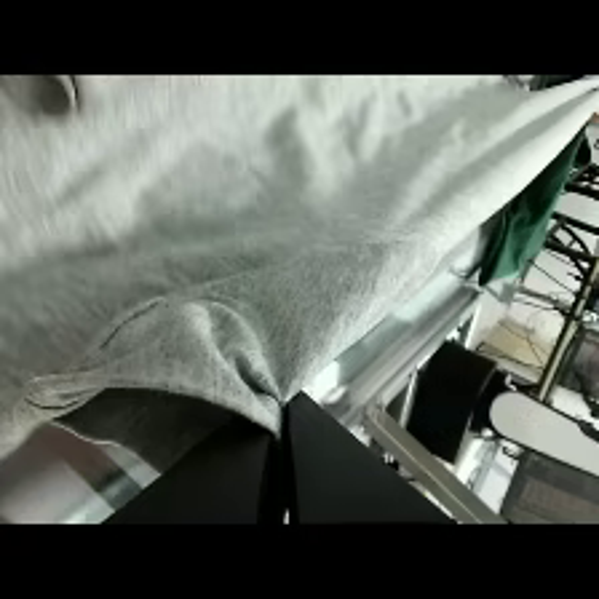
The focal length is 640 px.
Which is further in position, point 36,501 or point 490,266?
point 490,266

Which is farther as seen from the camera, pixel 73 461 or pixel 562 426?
pixel 562 426

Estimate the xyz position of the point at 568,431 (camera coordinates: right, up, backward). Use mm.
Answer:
(326, -138, -724)

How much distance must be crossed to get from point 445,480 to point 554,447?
0.678 ft

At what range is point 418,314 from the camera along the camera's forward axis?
0.735 meters

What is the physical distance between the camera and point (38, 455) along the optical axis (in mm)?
296

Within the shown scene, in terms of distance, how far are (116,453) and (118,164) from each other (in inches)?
6.28

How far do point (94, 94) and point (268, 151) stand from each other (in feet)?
0.390

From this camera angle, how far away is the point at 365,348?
62.8cm

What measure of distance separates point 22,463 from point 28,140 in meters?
0.146

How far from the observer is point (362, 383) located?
0.668 metres

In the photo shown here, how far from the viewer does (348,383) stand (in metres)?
0.636

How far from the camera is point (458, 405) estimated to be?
0.755 m

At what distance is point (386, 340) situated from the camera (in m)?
0.677

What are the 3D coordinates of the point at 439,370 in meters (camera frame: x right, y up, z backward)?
(0.192, -0.073, -0.769)

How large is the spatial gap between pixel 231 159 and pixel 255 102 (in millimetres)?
31

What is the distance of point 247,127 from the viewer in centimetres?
32.6

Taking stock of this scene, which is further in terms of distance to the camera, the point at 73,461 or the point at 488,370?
the point at 488,370

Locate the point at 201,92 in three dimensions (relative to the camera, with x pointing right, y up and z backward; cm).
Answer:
(-3.5, 9.9, -29.1)

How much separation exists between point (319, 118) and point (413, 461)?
0.357m

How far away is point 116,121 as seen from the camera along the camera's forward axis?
0.847ft
